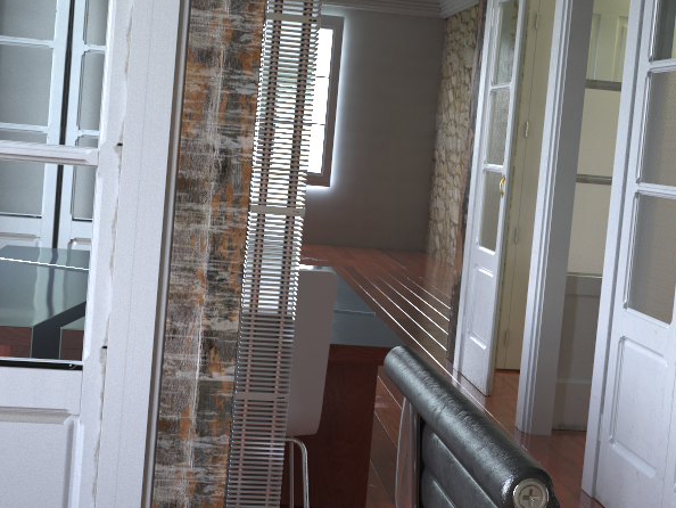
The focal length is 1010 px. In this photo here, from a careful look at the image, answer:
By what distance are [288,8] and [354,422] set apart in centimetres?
171

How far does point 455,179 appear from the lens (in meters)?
10.9

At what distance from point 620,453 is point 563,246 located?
1.16 m

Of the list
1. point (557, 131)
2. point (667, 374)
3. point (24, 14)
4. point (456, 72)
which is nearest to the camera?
point (24, 14)

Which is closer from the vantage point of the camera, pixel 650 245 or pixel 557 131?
pixel 650 245

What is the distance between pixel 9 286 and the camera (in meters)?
2.11

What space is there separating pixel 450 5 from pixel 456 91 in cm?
107

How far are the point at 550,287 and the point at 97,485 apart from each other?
2.80 metres

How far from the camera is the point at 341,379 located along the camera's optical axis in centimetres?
340

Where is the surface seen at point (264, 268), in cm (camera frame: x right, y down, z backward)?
(-15, 3, -211)

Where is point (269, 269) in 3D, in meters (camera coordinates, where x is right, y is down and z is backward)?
(-0.14, 0.03, -2.11)

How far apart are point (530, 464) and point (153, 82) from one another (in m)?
1.51

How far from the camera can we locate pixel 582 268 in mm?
4651

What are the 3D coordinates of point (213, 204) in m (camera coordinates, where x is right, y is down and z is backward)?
(-0.26, -0.10, -2.10)

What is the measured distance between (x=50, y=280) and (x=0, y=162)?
0.87 feet

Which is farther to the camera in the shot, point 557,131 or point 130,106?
point 557,131

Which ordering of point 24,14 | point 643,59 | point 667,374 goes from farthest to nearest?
1. point 643,59
2. point 667,374
3. point 24,14

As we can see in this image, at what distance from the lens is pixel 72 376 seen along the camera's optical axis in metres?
2.13

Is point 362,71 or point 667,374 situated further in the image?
point 362,71

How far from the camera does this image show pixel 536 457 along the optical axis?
14.0 feet

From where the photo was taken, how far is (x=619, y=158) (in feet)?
12.2

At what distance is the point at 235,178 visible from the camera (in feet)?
6.90

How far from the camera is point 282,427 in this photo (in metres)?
2.16
